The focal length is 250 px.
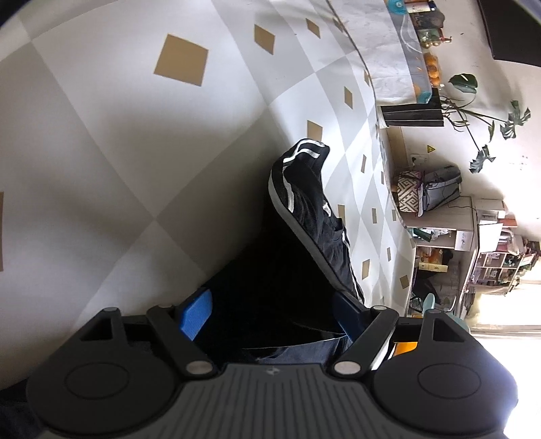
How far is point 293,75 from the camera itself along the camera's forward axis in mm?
319

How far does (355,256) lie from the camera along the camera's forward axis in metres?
0.51

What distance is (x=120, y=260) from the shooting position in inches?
5.31

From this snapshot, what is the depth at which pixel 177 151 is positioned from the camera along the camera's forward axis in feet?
0.53

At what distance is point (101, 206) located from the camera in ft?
0.40

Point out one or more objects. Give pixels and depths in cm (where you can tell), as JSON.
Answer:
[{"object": "leafy plant", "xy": [490, 118]}, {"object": "draped table", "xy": [389, 51], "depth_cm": 97.2}]

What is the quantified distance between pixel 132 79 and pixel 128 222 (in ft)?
0.32

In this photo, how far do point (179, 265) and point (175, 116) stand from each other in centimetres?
10.7

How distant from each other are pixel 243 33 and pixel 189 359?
12.89 inches

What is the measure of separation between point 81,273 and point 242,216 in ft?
0.46

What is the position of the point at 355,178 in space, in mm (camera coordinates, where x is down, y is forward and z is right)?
(-124, 520, 182)

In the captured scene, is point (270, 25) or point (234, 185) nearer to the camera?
point (234, 185)

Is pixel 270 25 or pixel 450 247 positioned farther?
pixel 450 247

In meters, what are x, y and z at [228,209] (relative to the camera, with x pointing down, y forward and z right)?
(-0.020, 0.202, -0.035)

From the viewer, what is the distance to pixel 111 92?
0.12m

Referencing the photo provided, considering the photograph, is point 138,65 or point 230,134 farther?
point 230,134

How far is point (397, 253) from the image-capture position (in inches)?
33.00

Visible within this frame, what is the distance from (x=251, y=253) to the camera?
0.21 m
